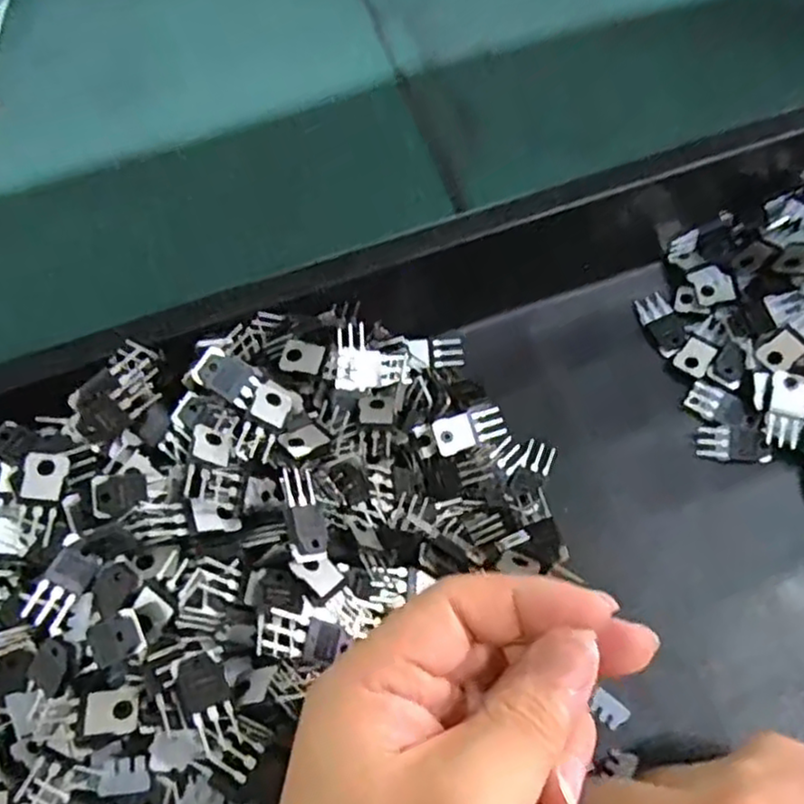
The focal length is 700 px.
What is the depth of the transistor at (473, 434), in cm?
32.4
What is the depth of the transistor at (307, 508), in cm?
25.8
